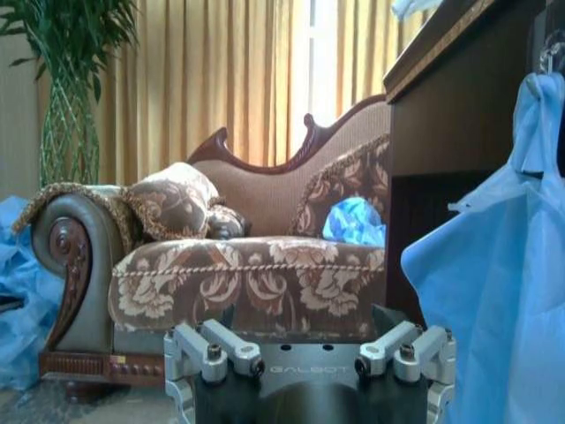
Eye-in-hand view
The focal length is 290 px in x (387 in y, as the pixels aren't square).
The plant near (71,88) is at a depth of 184.0 centimeters.
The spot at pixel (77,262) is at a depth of 101.5 centimeters.
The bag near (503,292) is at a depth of 24.7 centimeters.
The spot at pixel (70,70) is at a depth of 180.7 centimeters.
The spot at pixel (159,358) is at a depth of 102.2 centimeters.
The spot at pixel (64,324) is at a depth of 103.8 centimeters.
